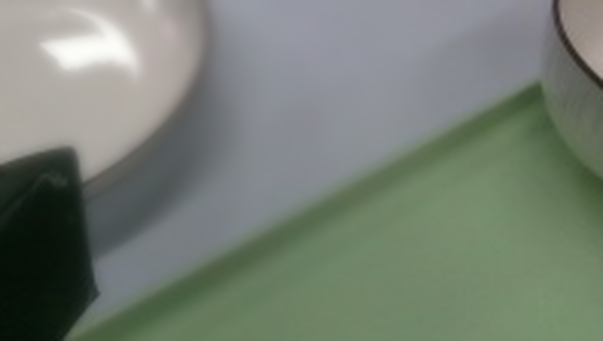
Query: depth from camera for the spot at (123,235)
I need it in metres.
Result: 0.241
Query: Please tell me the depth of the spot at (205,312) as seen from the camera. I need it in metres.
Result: 0.217
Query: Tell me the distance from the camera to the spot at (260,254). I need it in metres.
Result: 0.226
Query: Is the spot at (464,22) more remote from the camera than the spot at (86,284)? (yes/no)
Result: yes
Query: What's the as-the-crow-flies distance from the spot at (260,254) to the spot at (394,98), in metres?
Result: 0.099
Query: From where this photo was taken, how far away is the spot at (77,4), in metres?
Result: 0.311
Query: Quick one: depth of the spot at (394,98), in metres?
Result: 0.285
